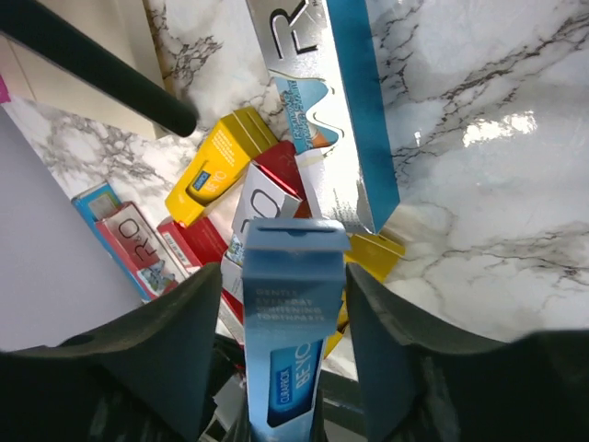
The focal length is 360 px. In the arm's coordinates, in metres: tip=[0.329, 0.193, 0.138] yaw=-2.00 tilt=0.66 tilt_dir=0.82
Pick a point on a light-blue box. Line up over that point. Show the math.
Light-blue box: pixel (293, 276)
Where the gripper would land: (282, 270)
Gap right in the image ≈ 0.016 m
Gap up in the image ≈ 0.018 m
Image right, in the arm's axes = (cos(yaw), sin(yaw)) = (cos(-2.00), sin(-2.00)) = (-0.416, -0.909)
Image up, in the arm's axes = (-sin(yaw), cos(yaw)) = (0.909, -0.416)
Move = gap right · image right + gap up · image up = 0.016 · (-0.416, -0.909) + 0.018 · (0.909, -0.416) = (0.010, -0.022) m
New position = tip + move = (0.329, 0.193) + (0.010, -0.022) = (0.339, 0.171) m
Length of the move = √(0.010² + (-0.022)²) = 0.024 m
Lined up to begin with (within 0.02 m)? 0.024 ≥ 0.02, so no
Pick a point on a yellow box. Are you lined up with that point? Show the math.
Yellow box: pixel (240, 137)
Where the gripper would land: (282, 270)
Gap right in the image ≈ -0.108 m
Gap up in the image ≈ -0.005 m, ignoring height (the point only appears above the landing spot because of the viewpoint)
Image right, in the arm's axes = (cos(yaw), sin(yaw)) = (cos(-2.00), sin(-2.00)) = (-0.416, -0.909)
Image up, in the arm's axes = (-sin(yaw), cos(yaw)) = (0.909, -0.416)
Move = gap right · image right + gap up · image up = -0.108 · (-0.416, -0.909) + (-0.005) · (0.909, -0.416) = (0.040, 0.100) m
New position = tip + move = (0.329, 0.193) + (0.040, 0.100) = (0.369, 0.293) m
Length of the move = √(0.040² + 0.100²) = 0.108 m
Lined up (within 0.02 m)? 0.108 ≥ 0.02, so no
